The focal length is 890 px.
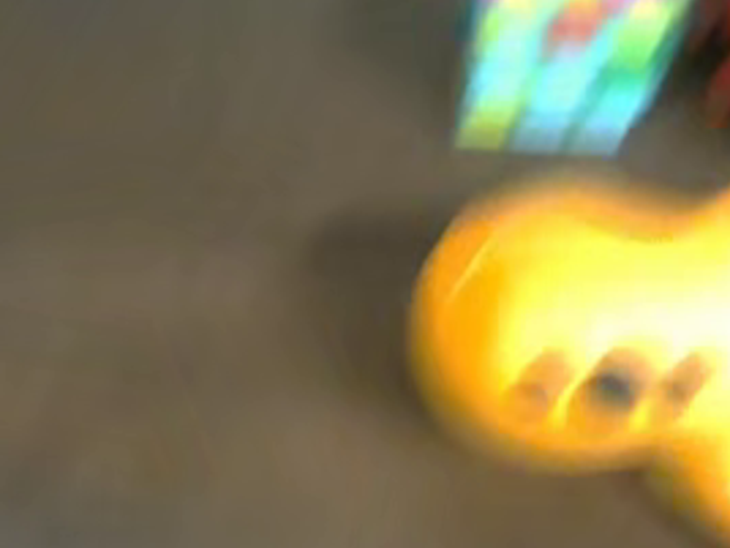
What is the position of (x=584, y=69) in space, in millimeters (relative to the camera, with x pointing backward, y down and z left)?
(-278, -64, -68)

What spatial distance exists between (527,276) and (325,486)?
7.5 centimetres

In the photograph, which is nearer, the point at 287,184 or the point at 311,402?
the point at 311,402

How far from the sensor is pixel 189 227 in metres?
0.27

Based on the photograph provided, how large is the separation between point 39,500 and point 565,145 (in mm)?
196

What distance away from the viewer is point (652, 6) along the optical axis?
0.850 ft

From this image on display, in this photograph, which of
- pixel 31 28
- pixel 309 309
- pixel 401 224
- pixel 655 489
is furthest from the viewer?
pixel 31 28

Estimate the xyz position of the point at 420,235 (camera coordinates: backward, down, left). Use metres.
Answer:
(-0.272, -0.012, -0.017)

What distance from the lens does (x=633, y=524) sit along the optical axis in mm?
220

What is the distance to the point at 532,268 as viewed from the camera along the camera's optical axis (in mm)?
192

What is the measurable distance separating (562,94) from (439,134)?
0.04m

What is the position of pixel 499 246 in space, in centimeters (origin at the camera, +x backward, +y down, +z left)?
(-19.6, -0.6, -2.9)

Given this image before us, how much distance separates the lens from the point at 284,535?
21.3 cm

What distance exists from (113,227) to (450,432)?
11.9cm

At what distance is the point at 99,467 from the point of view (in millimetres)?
221

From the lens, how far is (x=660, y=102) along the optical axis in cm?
31.5

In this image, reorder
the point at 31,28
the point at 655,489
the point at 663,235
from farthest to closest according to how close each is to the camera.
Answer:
the point at 31,28
the point at 655,489
the point at 663,235

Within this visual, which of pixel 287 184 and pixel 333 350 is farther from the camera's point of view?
pixel 287 184

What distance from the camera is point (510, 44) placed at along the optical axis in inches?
10.72

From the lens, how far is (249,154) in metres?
0.29

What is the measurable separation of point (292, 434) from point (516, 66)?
0.442 ft

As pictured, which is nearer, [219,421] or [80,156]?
[219,421]

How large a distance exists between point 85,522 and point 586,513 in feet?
0.40
